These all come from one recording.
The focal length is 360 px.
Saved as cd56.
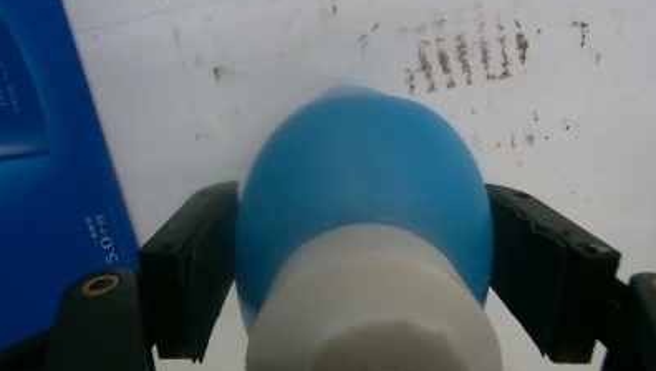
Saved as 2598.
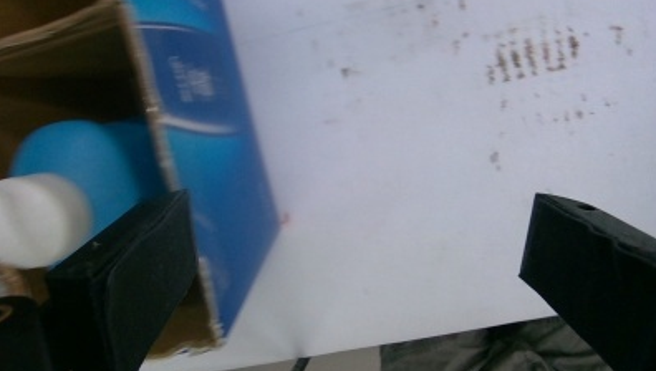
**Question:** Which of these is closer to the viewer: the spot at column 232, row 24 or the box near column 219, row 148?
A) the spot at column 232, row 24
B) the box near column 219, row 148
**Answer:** B

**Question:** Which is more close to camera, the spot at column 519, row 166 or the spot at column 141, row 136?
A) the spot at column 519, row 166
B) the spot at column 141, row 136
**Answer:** B

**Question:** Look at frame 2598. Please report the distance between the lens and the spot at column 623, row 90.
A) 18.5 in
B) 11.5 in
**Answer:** B

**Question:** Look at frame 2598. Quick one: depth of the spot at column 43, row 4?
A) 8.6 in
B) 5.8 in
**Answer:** A

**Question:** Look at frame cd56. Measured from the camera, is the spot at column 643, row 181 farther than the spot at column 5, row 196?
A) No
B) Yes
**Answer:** B

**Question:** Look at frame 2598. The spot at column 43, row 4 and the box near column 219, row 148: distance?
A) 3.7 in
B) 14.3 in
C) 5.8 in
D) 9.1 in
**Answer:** C

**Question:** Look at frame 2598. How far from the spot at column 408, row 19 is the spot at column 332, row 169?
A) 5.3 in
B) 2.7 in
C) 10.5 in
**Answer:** A

